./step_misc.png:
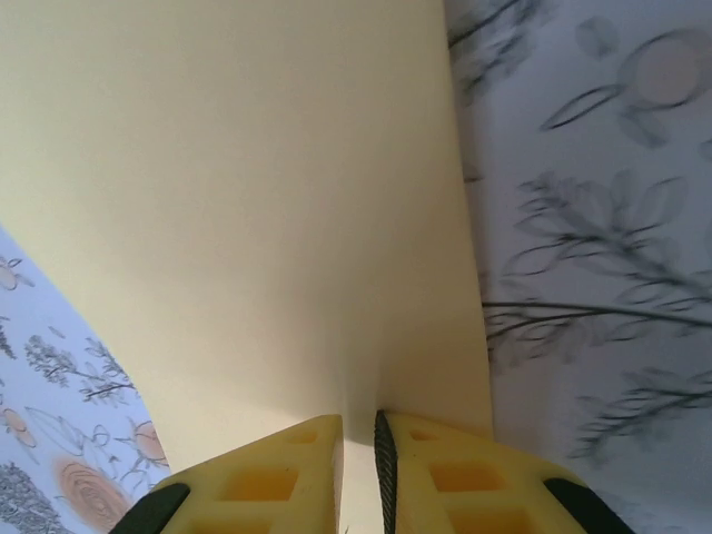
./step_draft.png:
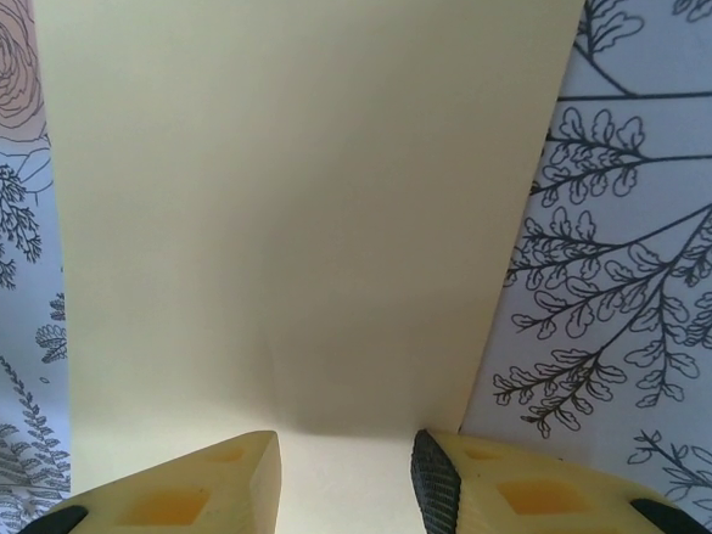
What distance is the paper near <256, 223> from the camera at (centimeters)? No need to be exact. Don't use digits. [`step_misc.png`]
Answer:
eight centimetres
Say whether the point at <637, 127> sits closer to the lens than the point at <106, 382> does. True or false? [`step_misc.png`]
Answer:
true
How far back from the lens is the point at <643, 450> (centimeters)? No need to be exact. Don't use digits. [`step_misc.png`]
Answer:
seven centimetres
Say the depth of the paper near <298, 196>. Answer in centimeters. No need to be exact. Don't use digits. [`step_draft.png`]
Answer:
eight centimetres
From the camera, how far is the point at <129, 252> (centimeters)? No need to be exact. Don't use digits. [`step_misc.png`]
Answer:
ten centimetres
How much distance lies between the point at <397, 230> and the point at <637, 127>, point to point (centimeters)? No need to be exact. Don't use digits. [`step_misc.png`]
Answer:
four centimetres
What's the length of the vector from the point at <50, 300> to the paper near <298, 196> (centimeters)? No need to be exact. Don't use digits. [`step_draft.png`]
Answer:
eight centimetres
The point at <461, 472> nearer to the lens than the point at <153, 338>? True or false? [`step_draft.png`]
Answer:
true
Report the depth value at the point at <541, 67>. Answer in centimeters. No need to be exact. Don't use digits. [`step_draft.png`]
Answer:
six centimetres
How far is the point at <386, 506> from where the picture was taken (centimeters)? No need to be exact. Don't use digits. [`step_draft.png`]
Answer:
ten centimetres
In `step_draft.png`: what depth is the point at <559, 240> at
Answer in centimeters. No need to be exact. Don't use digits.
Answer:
seven centimetres
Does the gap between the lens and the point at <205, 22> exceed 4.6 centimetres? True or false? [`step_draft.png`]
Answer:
true
